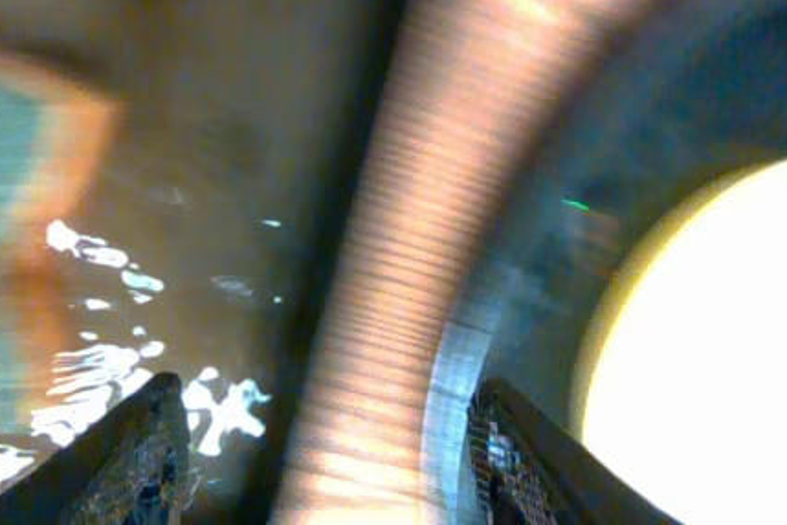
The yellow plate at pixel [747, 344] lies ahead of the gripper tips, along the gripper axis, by 13 cm.
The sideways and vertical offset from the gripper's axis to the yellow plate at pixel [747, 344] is 18 cm right and 10 cm down.
